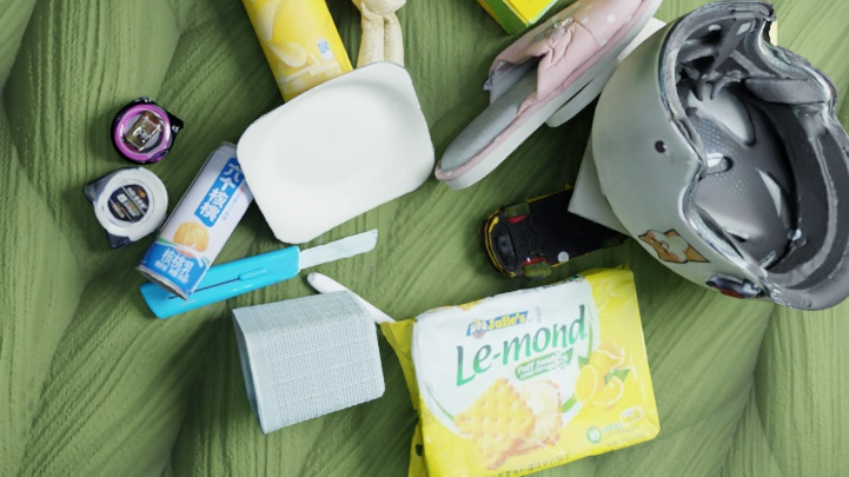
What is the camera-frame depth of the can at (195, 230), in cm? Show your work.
Edge pixels: (235, 145), (148, 279)
Real size across the line of sight ≈ 13.9 cm
Apparent size = √((235 − 148)² + (279 − 145)²) = 160 px
Focal length ≈ 1080 px
Distance = focal length × real size ÷ apparent size = 1080 × 13.9 ÷ 160 = 93.8 cm
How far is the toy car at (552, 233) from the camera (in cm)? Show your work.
Edge pixels: (498, 271), (605, 226)
Real size across the line of sight ≈ 10.7 cm
Apparent size = √((605 − 498)² + (271 − 226)²) = 116 px
Distance = focal length × real size ÷ apparent size = 1080 × 10.7 ÷ 116 = 99.6 cm
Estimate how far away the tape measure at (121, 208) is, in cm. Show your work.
Edge pixels: (97, 219), (164, 186)
Real size across the line of sight ≈ 6.6 cm
Apparent size = √((164 − 97)² + (219 − 186)²) = 75 px
Distance = focal length × real size ÷ apparent size = 1080 × 6.6 ÷ 75 = 95.0 cm
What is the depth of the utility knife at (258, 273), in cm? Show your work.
Edge pixels: (146, 303), (376, 245)
Real size across the line of sight ≈ 21.3 cm
Apparent size = √((376 − 146)² + (303 − 245)²) = 237 px
Distance = focal length × real size ÷ apparent size = 1080 × 21.3 ÷ 237 = 97.1 cm
